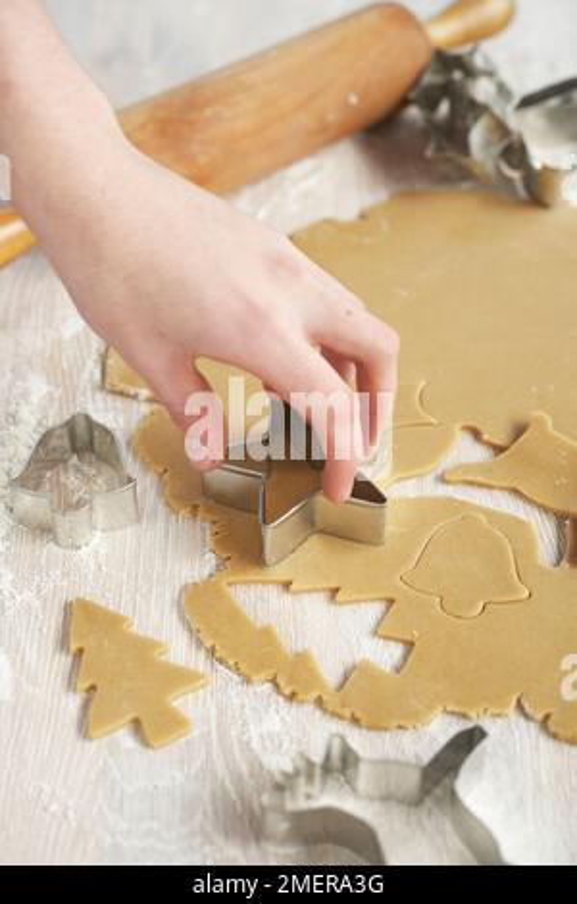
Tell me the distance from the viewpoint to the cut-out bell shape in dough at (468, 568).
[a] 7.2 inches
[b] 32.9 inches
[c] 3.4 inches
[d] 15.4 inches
b
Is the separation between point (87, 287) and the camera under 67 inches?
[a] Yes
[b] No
a
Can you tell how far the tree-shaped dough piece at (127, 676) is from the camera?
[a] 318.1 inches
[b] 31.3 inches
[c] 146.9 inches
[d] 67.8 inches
b
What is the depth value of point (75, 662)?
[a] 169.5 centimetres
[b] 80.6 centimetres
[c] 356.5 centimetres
b
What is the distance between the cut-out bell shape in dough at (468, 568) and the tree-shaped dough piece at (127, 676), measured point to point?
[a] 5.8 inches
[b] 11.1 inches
a
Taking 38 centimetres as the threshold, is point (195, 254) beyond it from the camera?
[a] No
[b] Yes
b
